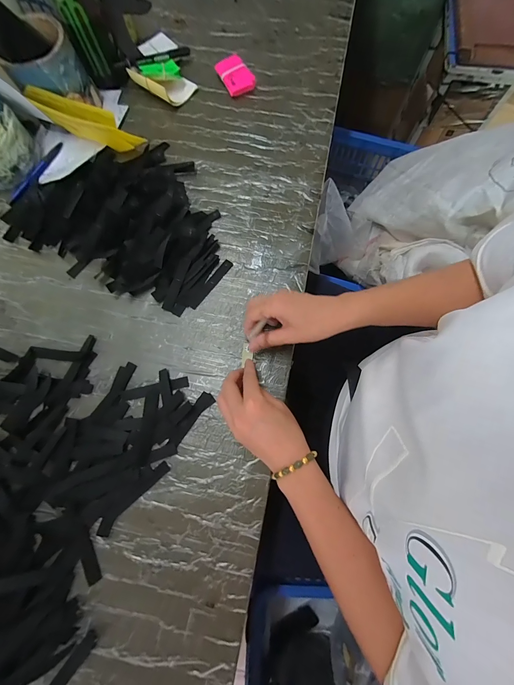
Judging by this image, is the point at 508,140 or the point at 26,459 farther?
the point at 508,140

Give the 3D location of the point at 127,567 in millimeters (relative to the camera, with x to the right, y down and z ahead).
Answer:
(-154, 268, 342)

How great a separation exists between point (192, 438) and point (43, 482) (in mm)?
190

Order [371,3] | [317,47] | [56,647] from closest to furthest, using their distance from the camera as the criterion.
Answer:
[56,647] → [317,47] → [371,3]

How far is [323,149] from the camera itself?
1.573 ft

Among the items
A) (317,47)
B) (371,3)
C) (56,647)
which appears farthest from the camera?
(371,3)

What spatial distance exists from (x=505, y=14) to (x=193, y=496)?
1564 mm

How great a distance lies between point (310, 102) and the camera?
50.3 centimetres

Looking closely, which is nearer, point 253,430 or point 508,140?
point 253,430

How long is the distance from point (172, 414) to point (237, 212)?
0.323 m

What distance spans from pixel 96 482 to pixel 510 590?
0.398m

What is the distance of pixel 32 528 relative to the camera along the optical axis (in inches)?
13.93

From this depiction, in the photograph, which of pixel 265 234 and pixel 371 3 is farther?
pixel 371 3

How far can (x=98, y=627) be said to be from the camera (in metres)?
0.329

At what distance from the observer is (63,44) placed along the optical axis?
415 mm

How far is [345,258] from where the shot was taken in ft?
2.223

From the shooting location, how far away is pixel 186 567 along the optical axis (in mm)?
342

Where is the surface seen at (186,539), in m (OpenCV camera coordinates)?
(-0.085, 0.239, 0.349)

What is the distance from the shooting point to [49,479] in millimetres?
362

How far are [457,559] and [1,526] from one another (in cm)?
46.2

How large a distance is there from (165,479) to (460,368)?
34.6 centimetres

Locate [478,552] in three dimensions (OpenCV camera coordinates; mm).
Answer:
(119, 113, 154)

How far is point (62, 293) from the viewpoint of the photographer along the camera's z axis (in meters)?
0.436
